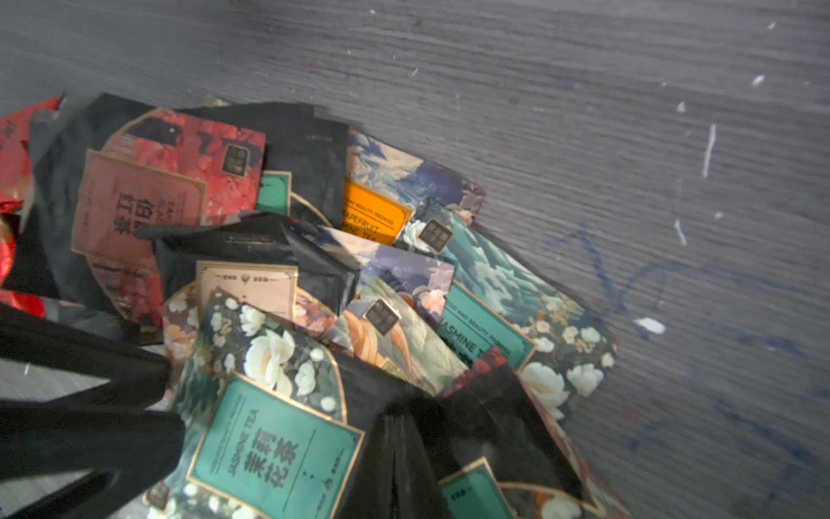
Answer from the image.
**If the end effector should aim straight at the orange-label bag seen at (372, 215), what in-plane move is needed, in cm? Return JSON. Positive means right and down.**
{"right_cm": -1.2, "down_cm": -5.5}

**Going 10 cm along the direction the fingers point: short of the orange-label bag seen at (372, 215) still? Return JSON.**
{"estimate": false}

